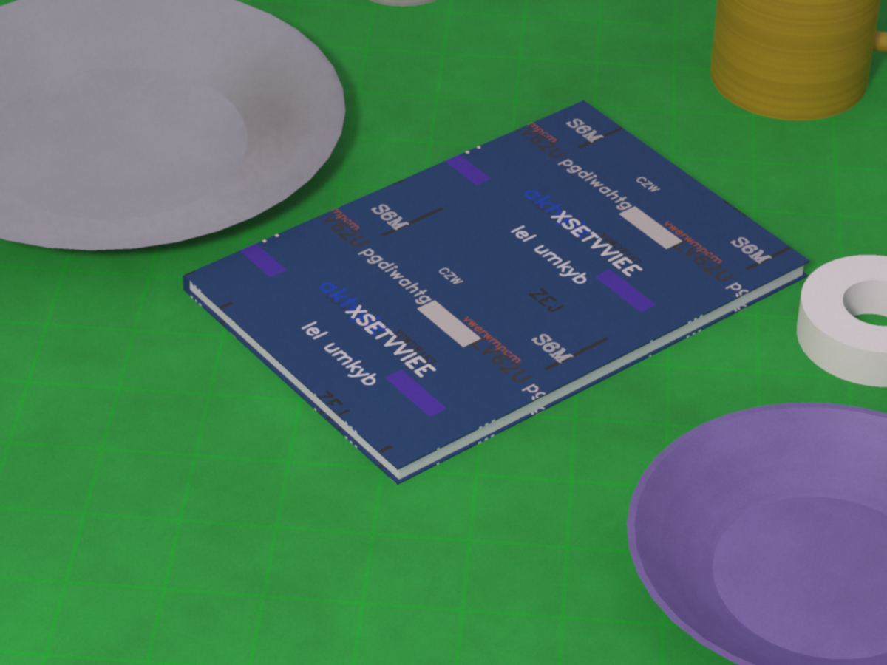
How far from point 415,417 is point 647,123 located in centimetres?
25.5

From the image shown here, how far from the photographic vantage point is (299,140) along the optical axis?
1211mm

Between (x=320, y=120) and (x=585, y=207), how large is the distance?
135 millimetres

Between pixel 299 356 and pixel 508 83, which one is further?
pixel 508 83

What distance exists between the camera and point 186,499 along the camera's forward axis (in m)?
1.04

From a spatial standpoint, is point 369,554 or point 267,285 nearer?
point 369,554

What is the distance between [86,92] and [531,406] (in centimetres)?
31.2

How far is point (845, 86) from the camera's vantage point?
125.3 cm

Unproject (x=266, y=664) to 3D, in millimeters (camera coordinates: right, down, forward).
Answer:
(-67, 126, 972)

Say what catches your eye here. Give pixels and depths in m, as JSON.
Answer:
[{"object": "book", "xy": [491, 286], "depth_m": 1.137}]

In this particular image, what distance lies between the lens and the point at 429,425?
1.06 m

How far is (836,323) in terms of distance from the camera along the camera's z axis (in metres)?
1.11

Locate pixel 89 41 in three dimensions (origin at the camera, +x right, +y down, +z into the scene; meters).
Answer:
(-0.177, -0.145, 1.282)

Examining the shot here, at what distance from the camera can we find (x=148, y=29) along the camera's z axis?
1.29 meters

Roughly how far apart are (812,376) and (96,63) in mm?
401

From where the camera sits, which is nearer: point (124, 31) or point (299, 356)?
point (299, 356)

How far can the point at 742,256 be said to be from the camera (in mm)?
1158

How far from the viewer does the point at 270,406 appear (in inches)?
42.79
